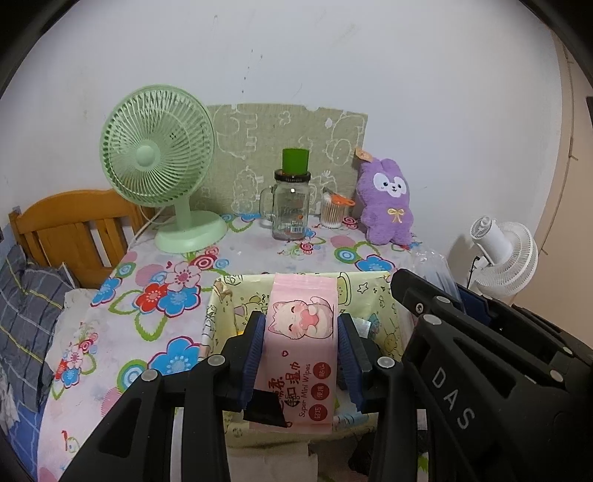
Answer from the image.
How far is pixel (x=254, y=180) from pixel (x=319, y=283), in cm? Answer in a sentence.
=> A string stretched from pixel (x=254, y=180) to pixel (x=319, y=283) would measure 46.8 cm.
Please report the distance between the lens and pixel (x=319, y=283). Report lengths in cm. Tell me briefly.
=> Pixel (x=319, y=283) is at a depth of 13.7 cm.
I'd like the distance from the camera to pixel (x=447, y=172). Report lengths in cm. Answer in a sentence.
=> The distance from the camera to pixel (x=447, y=172) comes out to 55.5 cm.
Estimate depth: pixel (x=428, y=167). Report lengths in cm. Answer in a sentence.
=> Seen from the camera, pixel (x=428, y=167) lies at a depth of 54.7 cm.
